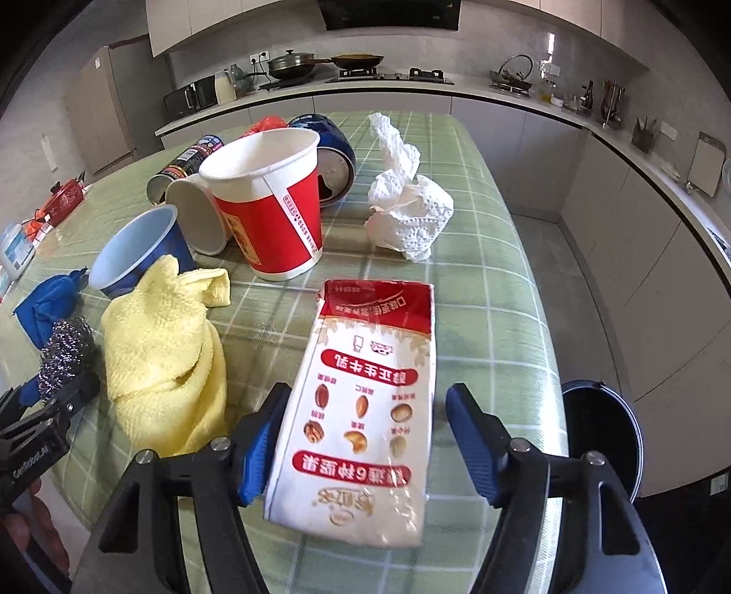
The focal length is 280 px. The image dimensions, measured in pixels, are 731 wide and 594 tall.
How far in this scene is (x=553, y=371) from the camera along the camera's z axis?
12.9cm

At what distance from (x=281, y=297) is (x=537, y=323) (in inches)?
6.04

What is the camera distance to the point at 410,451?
0.274ft

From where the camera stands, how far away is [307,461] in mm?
79

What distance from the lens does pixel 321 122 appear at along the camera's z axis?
0.206m

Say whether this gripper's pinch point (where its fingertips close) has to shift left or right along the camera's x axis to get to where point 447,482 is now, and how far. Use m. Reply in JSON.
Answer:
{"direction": "right", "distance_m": 0.032}

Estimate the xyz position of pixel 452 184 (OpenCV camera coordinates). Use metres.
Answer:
(0.080, -0.122, 0.235)

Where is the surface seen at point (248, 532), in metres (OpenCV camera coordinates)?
(-0.051, 0.092, 0.085)

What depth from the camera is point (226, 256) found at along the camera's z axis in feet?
0.626

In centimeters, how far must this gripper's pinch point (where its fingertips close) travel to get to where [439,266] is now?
9.0

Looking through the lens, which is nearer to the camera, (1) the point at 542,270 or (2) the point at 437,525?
(2) the point at 437,525

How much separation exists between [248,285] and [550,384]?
0.618 feet

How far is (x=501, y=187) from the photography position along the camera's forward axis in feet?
4.903

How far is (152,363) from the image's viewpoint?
99 mm

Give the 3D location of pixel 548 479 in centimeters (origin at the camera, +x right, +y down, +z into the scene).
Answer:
(4.8, 4.3, 5.3)

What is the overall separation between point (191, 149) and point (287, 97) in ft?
4.756

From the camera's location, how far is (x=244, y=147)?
141mm

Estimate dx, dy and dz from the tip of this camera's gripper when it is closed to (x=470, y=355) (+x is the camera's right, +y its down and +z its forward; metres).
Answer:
(0.050, -0.016, 0.003)

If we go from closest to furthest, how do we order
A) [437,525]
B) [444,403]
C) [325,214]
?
[437,525], [444,403], [325,214]

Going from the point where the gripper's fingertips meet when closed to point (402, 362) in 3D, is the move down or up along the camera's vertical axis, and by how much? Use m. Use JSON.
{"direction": "up", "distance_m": 0.018}

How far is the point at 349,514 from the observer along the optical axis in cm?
6.8

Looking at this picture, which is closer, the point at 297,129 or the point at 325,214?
the point at 297,129

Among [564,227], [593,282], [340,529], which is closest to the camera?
[340,529]

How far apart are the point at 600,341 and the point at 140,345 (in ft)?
5.196

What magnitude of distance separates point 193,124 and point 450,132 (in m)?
1.945

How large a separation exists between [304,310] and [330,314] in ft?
0.154

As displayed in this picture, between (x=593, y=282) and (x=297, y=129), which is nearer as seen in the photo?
(x=297, y=129)
